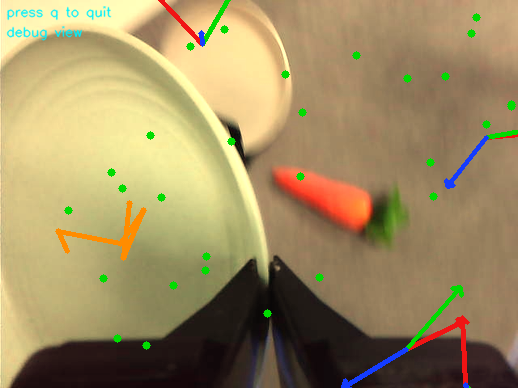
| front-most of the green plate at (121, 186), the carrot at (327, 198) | The green plate. |
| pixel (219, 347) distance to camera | 6.8 cm. |
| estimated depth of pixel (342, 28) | 66.3 cm. |
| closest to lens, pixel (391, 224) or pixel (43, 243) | Pixel (43, 243). |
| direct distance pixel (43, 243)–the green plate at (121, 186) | 6.6 cm. |
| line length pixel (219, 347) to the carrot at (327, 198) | 38.8 cm. |
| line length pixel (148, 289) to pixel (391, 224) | 30.3 cm. |
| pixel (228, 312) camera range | 9.0 cm. |
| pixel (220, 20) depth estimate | 47.1 cm. |
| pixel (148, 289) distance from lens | 17.5 cm. |
